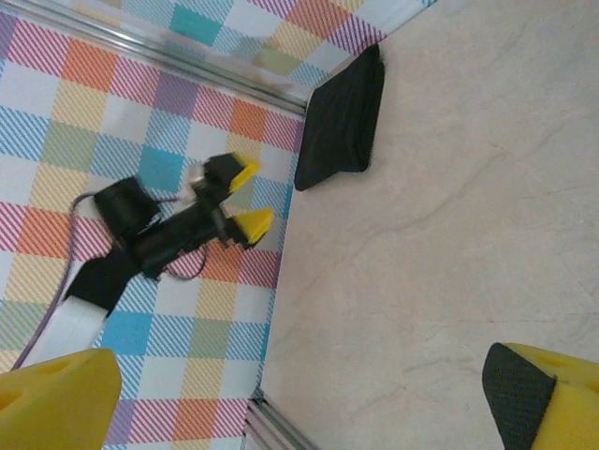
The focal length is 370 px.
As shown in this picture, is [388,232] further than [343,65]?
No

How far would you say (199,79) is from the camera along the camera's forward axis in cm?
84.6

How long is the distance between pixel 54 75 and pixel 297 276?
24.64 inches

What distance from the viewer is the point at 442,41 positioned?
1.697 ft

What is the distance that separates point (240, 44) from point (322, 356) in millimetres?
625

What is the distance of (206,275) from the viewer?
830 mm

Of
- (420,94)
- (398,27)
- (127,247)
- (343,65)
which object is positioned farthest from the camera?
(343,65)

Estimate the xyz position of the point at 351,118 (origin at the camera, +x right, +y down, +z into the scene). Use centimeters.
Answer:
(9.5, -18.2, 62.1)

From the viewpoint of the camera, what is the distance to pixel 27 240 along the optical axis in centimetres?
68.1

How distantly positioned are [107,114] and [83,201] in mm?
185

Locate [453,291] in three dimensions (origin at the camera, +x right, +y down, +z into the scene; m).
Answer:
(0.182, 0.074, 0.421)

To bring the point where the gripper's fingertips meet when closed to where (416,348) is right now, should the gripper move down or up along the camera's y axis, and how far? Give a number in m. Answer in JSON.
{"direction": "down", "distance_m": 0.116}

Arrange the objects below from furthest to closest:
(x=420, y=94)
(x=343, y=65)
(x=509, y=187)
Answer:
(x=343, y=65), (x=420, y=94), (x=509, y=187)

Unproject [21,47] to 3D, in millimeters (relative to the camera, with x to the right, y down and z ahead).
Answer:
(-522, -341, 696)

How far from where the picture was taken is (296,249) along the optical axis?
2.605 feet

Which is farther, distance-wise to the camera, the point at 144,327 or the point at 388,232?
the point at 144,327

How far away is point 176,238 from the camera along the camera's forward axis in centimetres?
48.2

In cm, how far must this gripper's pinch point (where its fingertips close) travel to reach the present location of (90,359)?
4.9

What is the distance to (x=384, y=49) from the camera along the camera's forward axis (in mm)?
644

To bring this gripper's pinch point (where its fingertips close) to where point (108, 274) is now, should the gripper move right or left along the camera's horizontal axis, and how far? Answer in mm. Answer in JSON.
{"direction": "left", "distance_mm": 229}

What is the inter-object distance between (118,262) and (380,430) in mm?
397

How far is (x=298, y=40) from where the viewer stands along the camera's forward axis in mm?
703

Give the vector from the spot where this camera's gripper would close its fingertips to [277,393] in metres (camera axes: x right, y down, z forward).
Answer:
(-0.037, 0.304, 0.651)

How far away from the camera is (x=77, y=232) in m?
0.72

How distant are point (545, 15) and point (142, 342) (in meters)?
0.83

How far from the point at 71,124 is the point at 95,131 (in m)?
0.04

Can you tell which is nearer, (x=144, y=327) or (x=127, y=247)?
(x=127, y=247)
